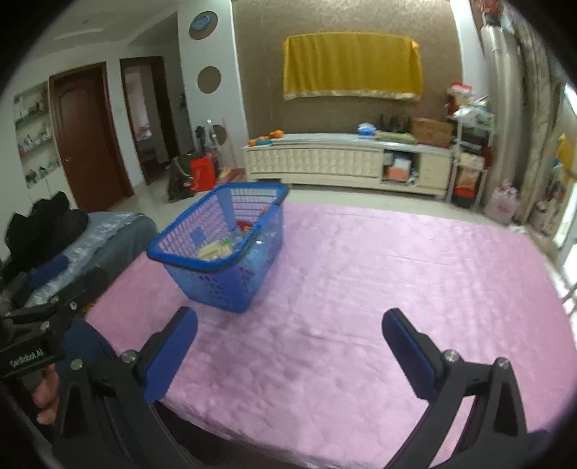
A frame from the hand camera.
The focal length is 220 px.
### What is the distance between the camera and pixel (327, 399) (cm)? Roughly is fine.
21 cm

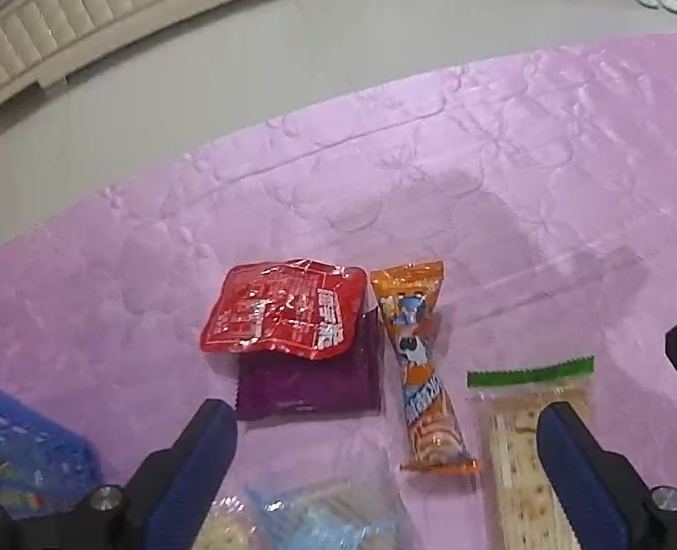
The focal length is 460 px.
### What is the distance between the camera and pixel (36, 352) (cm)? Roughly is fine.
24 cm

